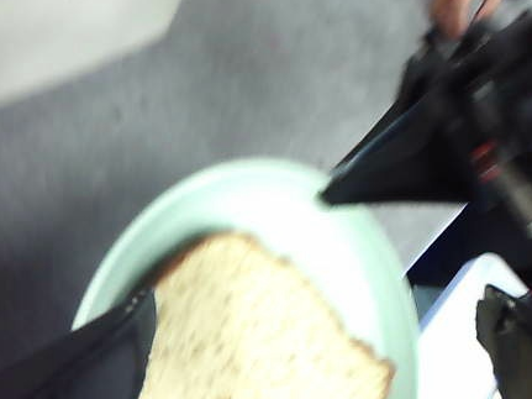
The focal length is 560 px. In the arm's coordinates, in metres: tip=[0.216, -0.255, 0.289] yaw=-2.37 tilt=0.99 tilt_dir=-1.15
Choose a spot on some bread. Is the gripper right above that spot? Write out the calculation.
Bread: pixel (262, 394)
Going straight down, the gripper lands at: (241, 356)
Offset right in the picture ≈ 0.009 m
Offset up in the picture ≈ -0.010 m
Picture right, in the arm's axes = (cos(yaw), sin(yaw)) = (cos(-2.37), sin(-2.37)) = (-0.717, -0.697)
Picture up, in the arm's axes = (-sin(yaw), cos(yaw)) = (0.697, -0.717)
Move = offset right * picture right + offset up * picture up = 0.009 * (-0.717, -0.697) + (-0.010) * (0.697, -0.717) = (-0.013, 0.001) m
Goal = tip + move = (0.216, -0.255) + (-0.013, 0.001) = (0.203, -0.254) m
Length of the move = sqrt((-0.013)^2 + 0.001^2) = 0.013 m
Lined up (within 0.02 m)? 0.013 < 0.02, so yes
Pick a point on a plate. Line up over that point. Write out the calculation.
Plate: pixel (264, 198)
Going straight down, the gripper lands at: (241, 356)
Offset right in the picture ≈ 0.017 m
Offset up in the picture ≈ 0.076 m
Picture right, in the arm's axes = (cos(yaw), sin(yaw)) = (cos(-2.37), sin(-2.37)) = (-0.717, -0.697)
Picture up, in the arm's axes = (-sin(yaw), cos(yaw)) = (0.697, -0.717)
Move = offset right * picture right + offset up * picture up = 0.017 * (-0.717, -0.697) + 0.076 * (0.697, -0.717) = (0.041, -0.066) m
Goal = tip + move = (0.216, -0.255) + (0.041, -0.066) = (0.257, -0.321) m
Length of the move = sqrt(0.041^2 + (-0.066)^2) = 0.078 m
Already lined up (within 0.02 m)? 0.078 >= 0.02, so no
